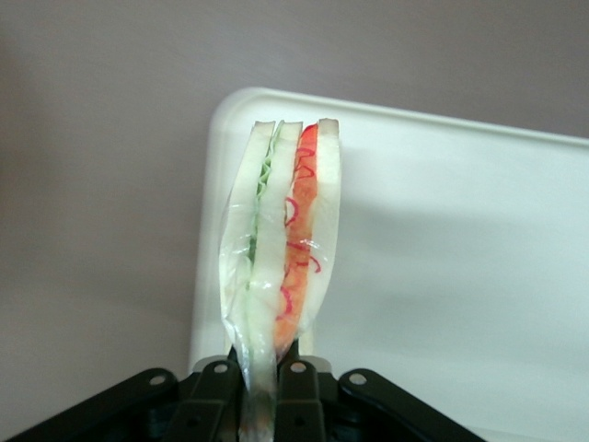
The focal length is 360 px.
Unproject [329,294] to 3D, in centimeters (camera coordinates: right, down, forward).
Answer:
(2.6, 5.6, 29.0)

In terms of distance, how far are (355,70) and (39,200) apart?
0.267 meters

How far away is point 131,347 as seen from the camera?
1.020 ft

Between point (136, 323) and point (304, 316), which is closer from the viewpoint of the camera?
point (304, 316)

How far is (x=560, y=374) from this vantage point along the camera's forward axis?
29.6cm

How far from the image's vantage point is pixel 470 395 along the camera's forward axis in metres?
0.305

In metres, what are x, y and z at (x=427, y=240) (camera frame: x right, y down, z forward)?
(0.101, 0.012, 0.277)

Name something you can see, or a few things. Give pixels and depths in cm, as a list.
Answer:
- sandwich (282, 250): 13.2 cm
- cream-beige tray (442, 267): 28.1 cm

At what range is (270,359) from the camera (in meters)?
0.124

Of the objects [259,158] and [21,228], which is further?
[21,228]

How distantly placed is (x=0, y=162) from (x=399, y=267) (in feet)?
1.069

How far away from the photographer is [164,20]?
0.825 ft

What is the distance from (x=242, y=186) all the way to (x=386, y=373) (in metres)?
0.234

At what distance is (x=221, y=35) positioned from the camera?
252 mm

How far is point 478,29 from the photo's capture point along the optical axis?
0.798 feet

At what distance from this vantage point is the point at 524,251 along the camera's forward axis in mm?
275

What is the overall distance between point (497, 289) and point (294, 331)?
223 mm

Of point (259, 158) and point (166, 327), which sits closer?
point (259, 158)
